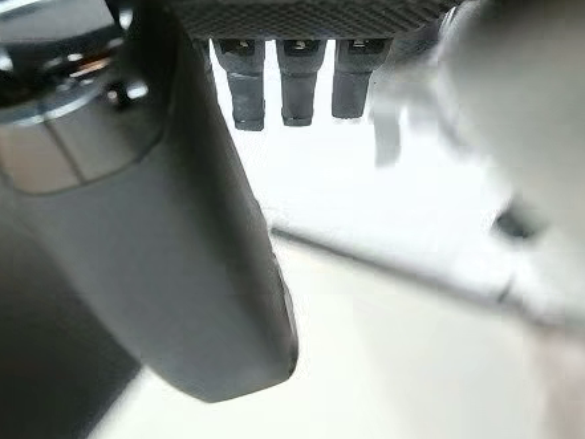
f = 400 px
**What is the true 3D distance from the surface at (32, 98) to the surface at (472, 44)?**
about 14.5 cm

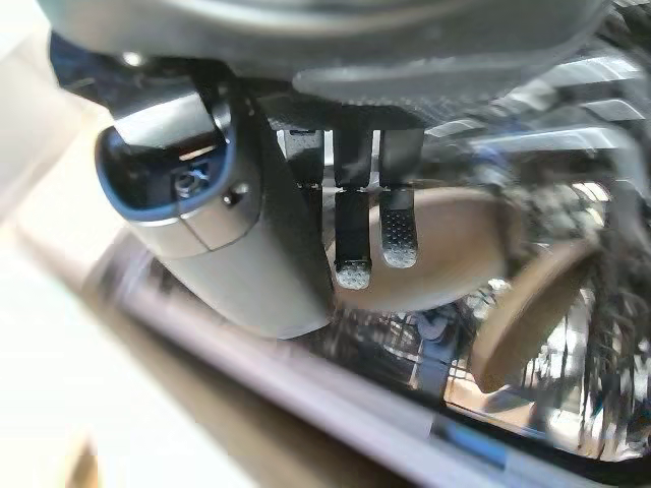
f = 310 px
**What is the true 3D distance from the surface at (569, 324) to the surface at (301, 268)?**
about 17.5 cm

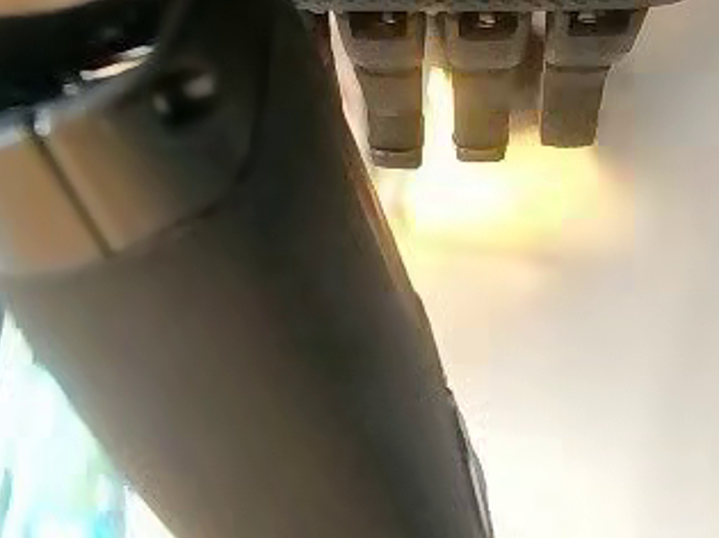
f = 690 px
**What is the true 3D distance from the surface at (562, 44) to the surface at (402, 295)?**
about 6.2 cm

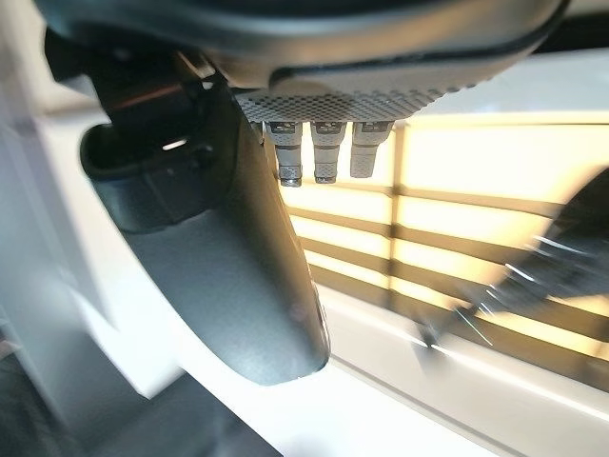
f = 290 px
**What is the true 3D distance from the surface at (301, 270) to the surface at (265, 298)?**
about 1.3 cm

